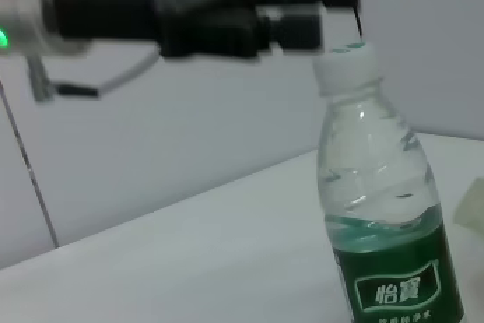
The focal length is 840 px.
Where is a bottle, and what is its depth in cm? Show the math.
Pixel: (379, 202)
Edge pixels: (328, 230), (440, 205)
Span in the image = sqrt((440 - 328)**2 + (230 - 205)**2) = 115 px
Physical span ~ 5.7 cm
Distance = focal length * physical span / span in the image = 840 * 5.7 / 115 = 41.6 cm
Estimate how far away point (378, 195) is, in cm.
40.3
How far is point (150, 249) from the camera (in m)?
0.78
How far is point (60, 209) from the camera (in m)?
0.87
